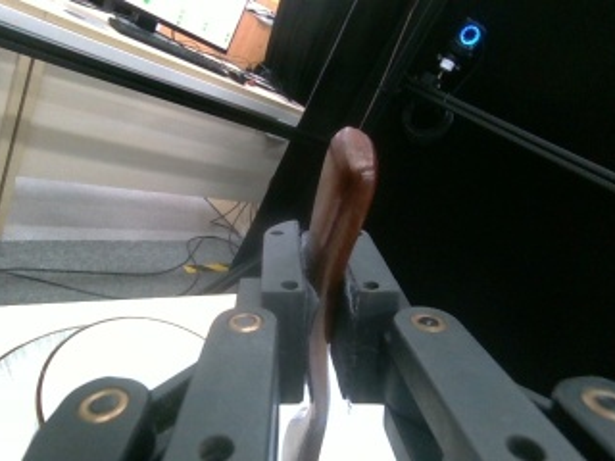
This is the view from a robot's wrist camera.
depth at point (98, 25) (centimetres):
119
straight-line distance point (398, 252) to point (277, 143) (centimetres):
80
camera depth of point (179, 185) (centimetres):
171
